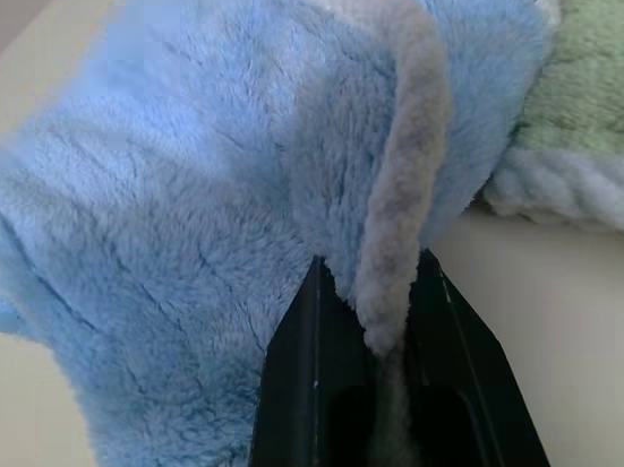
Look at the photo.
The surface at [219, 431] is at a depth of 7.6 centimetres.
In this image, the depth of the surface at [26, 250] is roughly 9.1 centimetres.
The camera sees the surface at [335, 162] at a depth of 8.0 centimetres.
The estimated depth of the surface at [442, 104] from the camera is 7.2 centimetres.
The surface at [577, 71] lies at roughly 8.3 centimetres from the camera.
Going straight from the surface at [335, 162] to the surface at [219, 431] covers 5.0 centimetres.
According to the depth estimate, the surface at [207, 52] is 10.8 centimetres from the camera.
